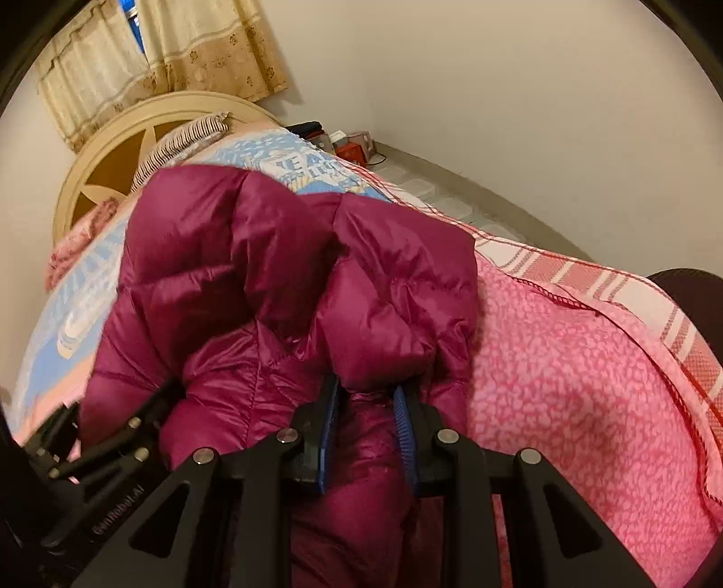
Q: Distance of the spot at (584, 315) from camera < 7 cm?
A: no
Q: The spot at (502, 222) and the spot at (227, 336): which of them is farther from the lens?
A: the spot at (502, 222)
Q: Estimate depth: the jacket at (253, 253).
A: 8.8 cm
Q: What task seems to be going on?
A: Folding or handling a garment on a bed
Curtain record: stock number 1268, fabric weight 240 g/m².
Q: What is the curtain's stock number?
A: 1268
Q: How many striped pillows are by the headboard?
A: There is one striped pillow by the headboard.
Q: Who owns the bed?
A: I can't tell from the photo who owns the bed.
